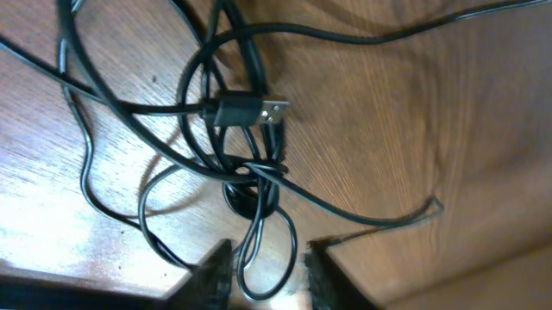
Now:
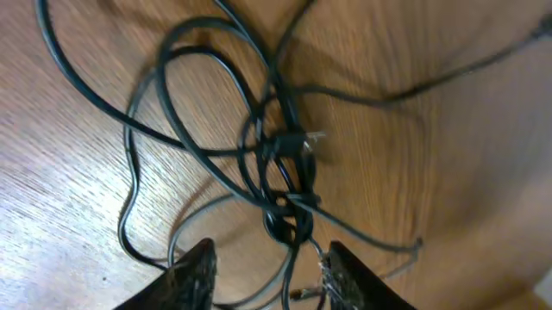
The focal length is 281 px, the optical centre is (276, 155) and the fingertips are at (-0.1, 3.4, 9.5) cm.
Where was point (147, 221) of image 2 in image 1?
[113, 180]
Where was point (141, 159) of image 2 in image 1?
[94, 118]
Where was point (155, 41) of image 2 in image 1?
out of view
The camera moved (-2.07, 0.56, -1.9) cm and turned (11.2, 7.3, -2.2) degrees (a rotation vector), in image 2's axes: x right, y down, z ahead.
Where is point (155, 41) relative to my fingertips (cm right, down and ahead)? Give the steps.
Same point in image 1: out of view, so can't triangulate
Depth ≈ 11.1 cm
Right of the camera = (x - centre x) × depth / focal length = (155 - 276) × 11.1 / 281 = -4.8 cm
Down from the camera = (y - centre y) × depth / focal length = (41 - 155) × 11.1 / 281 = -4.5 cm
From the fingertips = (right, down, depth) - fingertips = (-4.8, -4.5, 11.1) - (-0.1, 3.4, 9.5) = (-4.7, -7.9, 1.6) cm
Between the fingers? no
